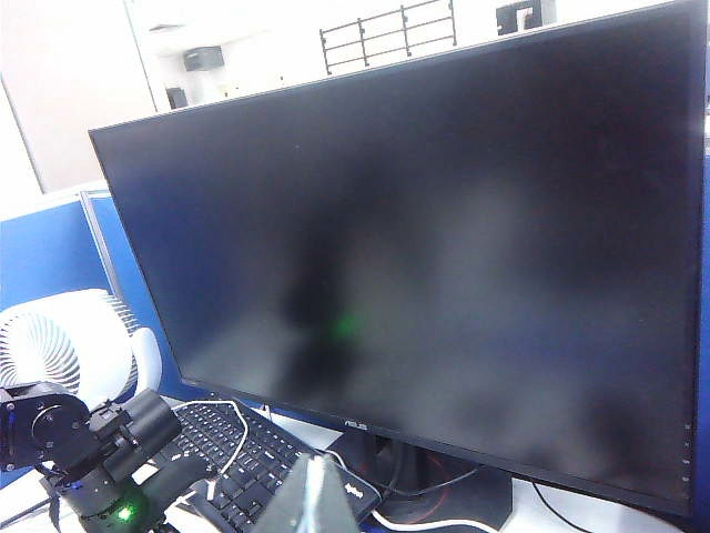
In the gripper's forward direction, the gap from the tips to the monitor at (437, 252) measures 25 centimeters.
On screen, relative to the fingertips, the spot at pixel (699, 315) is higher.
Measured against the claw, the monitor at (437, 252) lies right.
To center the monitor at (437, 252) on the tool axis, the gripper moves 6 centimeters to the right and 10 centimeters down.
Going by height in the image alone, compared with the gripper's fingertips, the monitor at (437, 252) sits higher.
